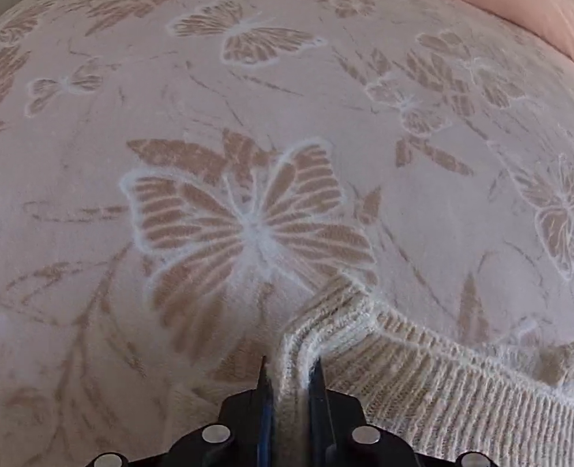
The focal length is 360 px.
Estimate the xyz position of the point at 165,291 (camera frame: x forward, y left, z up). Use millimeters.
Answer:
(145, 52, -24)

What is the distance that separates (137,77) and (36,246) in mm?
135

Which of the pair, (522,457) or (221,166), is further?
(221,166)

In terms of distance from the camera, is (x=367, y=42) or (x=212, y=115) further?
(x=367, y=42)

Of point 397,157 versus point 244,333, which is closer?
point 244,333

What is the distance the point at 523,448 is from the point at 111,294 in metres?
0.203

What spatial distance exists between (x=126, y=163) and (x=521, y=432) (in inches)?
9.58

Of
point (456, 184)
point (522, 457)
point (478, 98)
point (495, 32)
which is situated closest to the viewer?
point (522, 457)

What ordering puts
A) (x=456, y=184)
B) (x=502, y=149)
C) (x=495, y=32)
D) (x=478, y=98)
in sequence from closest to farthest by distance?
1. (x=456, y=184)
2. (x=502, y=149)
3. (x=478, y=98)
4. (x=495, y=32)

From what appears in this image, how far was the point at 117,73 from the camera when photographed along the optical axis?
21.4 cm

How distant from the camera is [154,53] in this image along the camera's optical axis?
0.232 meters

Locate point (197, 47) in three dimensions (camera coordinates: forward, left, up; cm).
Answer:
(24.4, 6.9, 14.6)

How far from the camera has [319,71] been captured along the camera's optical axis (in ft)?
0.827

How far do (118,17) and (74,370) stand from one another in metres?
0.301

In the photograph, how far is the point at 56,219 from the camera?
0.151m

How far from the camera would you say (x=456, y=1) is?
20.01 inches

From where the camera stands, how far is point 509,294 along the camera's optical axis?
0.179 meters

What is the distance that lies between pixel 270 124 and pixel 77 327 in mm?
153

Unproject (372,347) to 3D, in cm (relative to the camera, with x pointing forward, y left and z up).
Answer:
(14.0, -3.6, -4.7)

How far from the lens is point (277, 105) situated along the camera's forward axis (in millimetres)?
221

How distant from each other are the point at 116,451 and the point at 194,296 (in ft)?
0.240

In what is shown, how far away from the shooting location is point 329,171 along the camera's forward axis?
19.9 cm

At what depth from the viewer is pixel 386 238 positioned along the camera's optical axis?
0.182m
